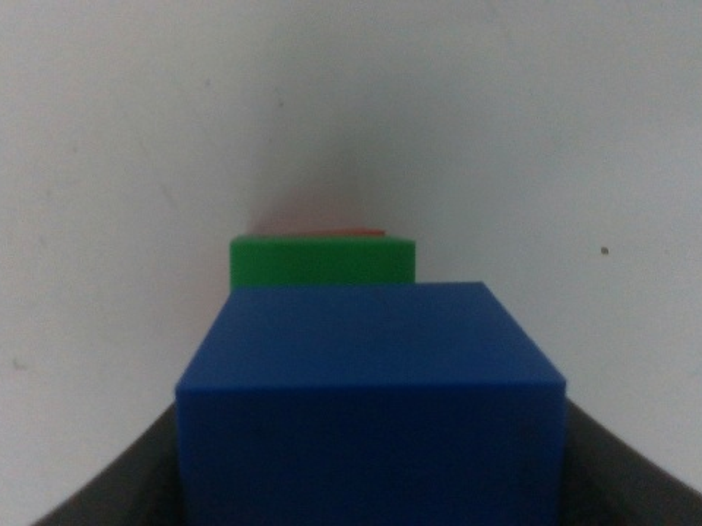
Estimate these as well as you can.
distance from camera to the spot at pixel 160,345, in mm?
It's roughly 272 mm from the lens.

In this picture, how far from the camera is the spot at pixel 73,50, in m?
It's roughly 0.256 m from the lens.

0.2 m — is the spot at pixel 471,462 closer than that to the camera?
Yes

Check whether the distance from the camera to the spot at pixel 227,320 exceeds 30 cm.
No

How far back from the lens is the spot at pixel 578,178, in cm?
I'd estimate 28.8 cm.

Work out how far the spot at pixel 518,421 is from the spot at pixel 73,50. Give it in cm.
I'd say 23.2 cm.

